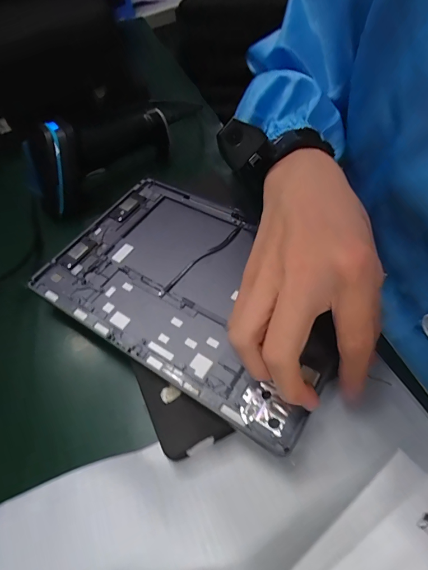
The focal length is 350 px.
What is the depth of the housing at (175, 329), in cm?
29.5
